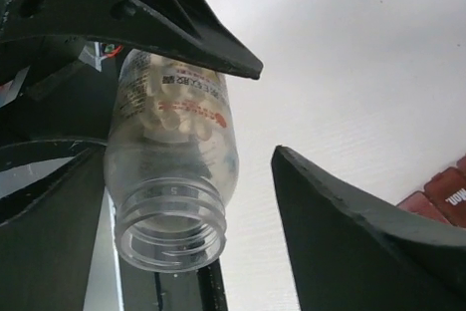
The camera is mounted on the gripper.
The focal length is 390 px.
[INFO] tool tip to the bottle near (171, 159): 2 centimeters
